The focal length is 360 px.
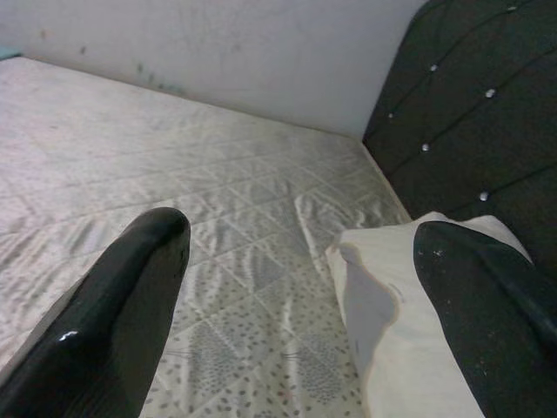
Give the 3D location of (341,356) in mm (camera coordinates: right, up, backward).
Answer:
(87, -220, -521)

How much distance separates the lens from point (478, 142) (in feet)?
2.49

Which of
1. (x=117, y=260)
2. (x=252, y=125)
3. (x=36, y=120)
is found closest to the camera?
(x=117, y=260)

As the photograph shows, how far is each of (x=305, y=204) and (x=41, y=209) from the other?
534 mm

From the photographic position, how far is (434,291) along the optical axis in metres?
0.09

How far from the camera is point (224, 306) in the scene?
0.53 meters

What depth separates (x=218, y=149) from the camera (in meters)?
0.97

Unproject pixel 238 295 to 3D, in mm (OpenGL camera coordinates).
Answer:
(-72, -139, -560)

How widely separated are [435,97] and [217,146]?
23.70 inches

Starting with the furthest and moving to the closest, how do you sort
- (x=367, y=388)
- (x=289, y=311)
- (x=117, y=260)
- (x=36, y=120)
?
(x=36, y=120) → (x=289, y=311) → (x=367, y=388) → (x=117, y=260)

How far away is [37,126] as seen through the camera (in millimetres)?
813

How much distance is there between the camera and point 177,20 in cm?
112.8

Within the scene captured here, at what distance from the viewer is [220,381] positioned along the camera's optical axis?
43.6 cm

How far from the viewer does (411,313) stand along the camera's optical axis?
446 mm

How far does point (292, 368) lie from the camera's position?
481 millimetres

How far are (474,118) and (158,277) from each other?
2.825ft

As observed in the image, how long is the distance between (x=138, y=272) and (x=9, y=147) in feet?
2.79

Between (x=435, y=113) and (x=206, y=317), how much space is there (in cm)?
77.0

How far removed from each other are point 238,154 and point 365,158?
46.1 centimetres

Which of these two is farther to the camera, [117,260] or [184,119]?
[184,119]

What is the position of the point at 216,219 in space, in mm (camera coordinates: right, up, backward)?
(-134, -21, -708)

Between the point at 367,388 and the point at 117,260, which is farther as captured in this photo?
the point at 367,388

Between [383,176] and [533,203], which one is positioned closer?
[533,203]
